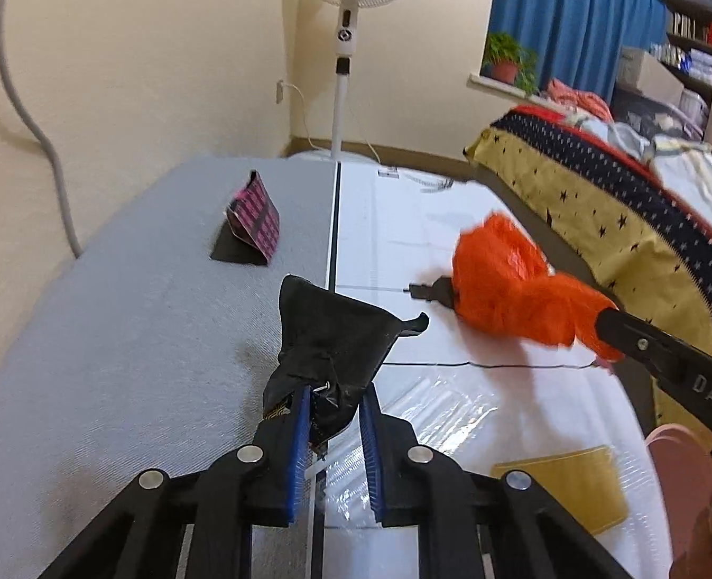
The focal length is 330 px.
the black wrapper at pixel [331, 347] distance to camera	13.0 centimetres.
the bench at pixel [123, 347] camera depth	16.7 centimetres.
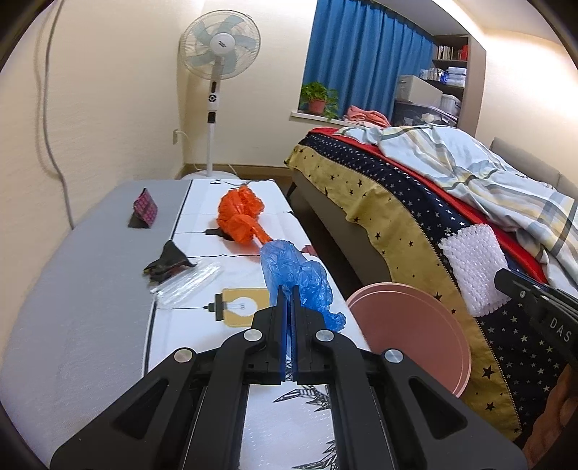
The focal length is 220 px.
the black wrapper at pixel [167, 261] distance to camera	27.2 centimetres.
the bed at pixel [415, 202] camera depth	41.6 centimetres.
